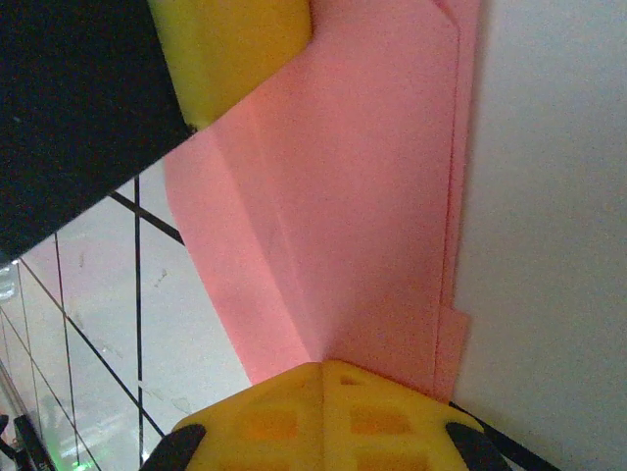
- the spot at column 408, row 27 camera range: 6.7 centimeters
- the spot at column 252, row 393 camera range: 7.5 centimeters
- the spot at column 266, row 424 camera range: 7.1 centimeters
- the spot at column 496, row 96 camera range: 6.0 centimeters
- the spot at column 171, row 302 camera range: 14.3 centimeters
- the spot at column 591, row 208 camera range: 5.4 centimeters
